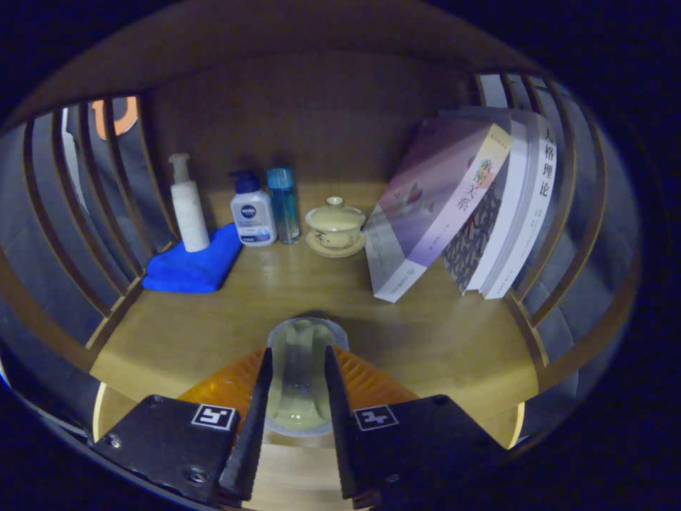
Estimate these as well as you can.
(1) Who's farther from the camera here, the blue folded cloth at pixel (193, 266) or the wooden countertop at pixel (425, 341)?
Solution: The blue folded cloth
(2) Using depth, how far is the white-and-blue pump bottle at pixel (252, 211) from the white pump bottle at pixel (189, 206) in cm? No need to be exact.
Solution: About 10 cm
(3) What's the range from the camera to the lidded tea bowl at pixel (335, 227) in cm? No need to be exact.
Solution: About 28 cm
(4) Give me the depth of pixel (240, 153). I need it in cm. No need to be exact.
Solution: About 28 cm
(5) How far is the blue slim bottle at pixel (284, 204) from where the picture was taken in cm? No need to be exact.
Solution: About 31 cm
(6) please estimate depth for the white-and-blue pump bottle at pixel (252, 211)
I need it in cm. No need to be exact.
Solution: About 30 cm
